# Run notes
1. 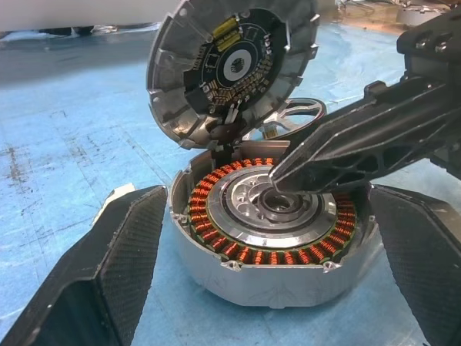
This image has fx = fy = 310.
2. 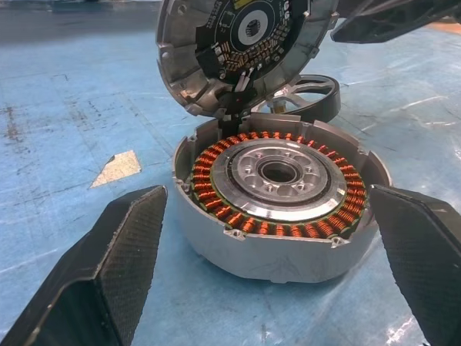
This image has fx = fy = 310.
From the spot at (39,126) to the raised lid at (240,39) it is 160 millimetres.
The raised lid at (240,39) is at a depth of 136 millimetres.
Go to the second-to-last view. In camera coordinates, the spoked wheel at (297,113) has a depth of 219 millimetres.
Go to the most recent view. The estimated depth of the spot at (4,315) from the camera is 110 millimetres.
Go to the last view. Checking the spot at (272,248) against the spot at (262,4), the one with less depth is the spot at (272,248).
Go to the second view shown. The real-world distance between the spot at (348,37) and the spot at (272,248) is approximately 159 millimetres.
